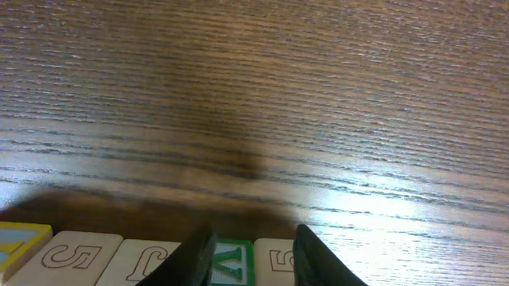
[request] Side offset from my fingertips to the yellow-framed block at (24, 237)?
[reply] 9.6 cm to the left.
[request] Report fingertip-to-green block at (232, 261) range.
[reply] About 2.3 cm.
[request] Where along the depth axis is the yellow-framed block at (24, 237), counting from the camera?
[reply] About 10.8 cm.
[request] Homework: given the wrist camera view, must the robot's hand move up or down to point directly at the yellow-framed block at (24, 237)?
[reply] Down.
